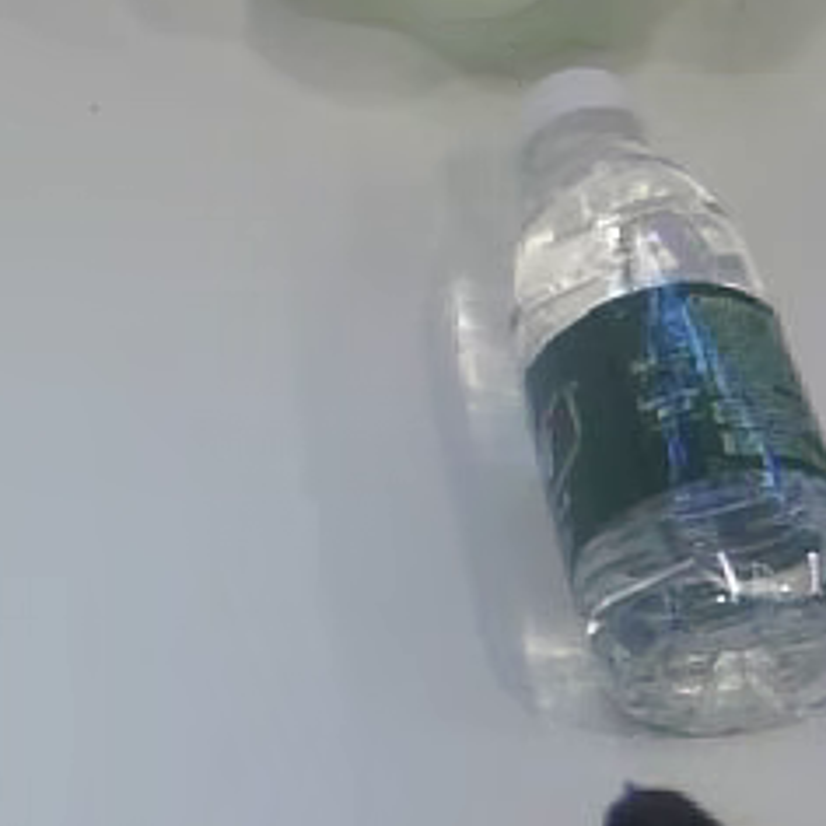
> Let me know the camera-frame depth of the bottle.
34.5 cm
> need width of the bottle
5.5 cm
